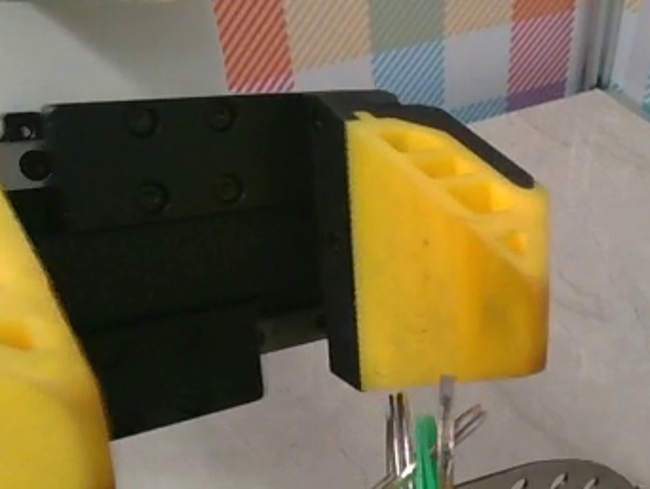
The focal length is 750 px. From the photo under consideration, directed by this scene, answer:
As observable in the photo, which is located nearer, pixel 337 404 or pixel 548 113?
pixel 337 404

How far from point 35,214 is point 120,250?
0.053ft

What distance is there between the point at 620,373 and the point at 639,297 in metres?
0.089

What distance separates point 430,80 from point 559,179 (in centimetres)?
20.5

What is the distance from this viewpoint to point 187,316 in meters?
0.161

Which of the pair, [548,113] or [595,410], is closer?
[595,410]

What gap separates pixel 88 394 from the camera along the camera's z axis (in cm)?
7.9

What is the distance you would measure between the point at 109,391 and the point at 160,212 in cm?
3.7

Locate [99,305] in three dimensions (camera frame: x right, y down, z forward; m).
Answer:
(-0.044, 0.012, 0.153)

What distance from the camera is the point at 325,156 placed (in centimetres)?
16.1

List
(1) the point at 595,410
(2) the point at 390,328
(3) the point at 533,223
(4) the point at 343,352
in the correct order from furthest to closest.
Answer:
(1) the point at 595,410 > (4) the point at 343,352 > (2) the point at 390,328 > (3) the point at 533,223

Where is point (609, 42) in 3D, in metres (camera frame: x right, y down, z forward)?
(0.339, -0.241, 0.881)

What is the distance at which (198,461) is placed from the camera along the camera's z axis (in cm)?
50.3

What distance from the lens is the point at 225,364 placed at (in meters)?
0.165

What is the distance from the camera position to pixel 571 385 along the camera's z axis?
51.8cm

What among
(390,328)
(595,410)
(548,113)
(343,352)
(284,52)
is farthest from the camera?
(548,113)

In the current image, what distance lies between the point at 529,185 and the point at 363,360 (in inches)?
2.08

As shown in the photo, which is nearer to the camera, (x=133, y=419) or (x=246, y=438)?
(x=133, y=419)

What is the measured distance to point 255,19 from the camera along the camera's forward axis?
741 mm

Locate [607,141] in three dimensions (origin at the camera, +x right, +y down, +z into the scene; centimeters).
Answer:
(30.0, -11.0, 77.7)

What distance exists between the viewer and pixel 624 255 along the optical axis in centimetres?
62.6

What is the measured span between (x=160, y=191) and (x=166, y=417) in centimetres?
4.7

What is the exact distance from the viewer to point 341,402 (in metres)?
0.530
